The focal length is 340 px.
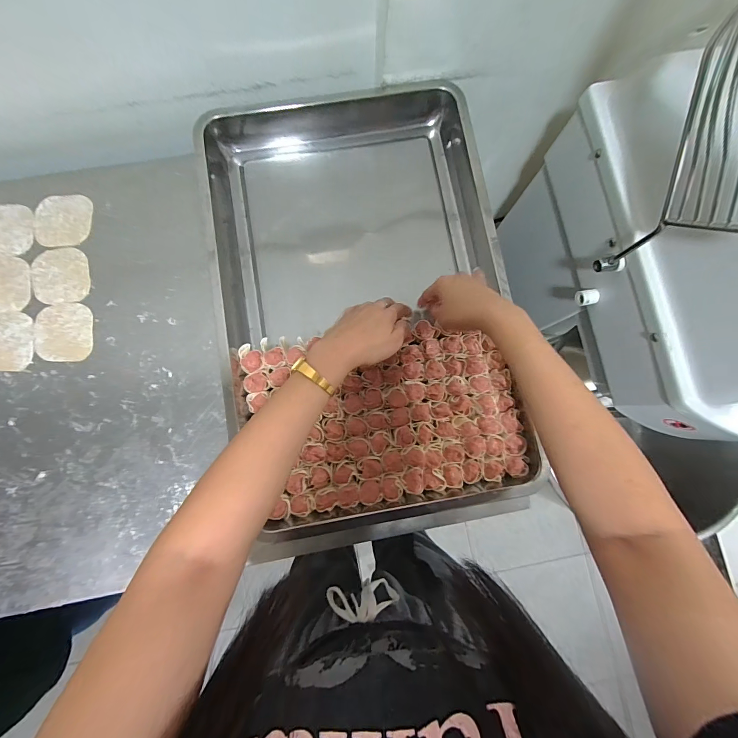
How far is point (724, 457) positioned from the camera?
0.750 meters

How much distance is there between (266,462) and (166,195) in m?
0.430

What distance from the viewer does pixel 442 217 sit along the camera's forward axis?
527 millimetres

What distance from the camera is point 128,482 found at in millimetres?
458

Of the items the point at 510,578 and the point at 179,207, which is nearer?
the point at 179,207

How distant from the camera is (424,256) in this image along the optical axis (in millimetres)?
525

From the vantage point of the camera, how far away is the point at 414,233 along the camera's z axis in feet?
1.753

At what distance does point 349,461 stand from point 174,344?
29.8cm

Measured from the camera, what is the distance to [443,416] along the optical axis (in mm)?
453

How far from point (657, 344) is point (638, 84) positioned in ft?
1.066

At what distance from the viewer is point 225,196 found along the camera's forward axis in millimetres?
512

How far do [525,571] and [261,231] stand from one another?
51.68 inches

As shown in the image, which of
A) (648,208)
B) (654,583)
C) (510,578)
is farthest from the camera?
(510,578)

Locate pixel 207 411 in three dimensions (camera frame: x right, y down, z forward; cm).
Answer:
(-22.3, 5.9, 47.6)

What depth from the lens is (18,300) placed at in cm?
48.3

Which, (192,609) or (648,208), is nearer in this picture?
(192,609)

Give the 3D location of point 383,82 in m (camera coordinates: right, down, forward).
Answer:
(0.021, -0.414, 0.498)

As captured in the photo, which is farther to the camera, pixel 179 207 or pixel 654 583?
pixel 179 207

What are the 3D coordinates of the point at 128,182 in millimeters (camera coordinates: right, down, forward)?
(-348, -271, 498)

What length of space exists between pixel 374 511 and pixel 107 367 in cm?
41.7

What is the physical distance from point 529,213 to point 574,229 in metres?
0.165

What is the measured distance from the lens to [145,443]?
46.9cm

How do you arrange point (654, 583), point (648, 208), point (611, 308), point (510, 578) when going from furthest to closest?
point (510, 578) → point (611, 308) → point (648, 208) → point (654, 583)
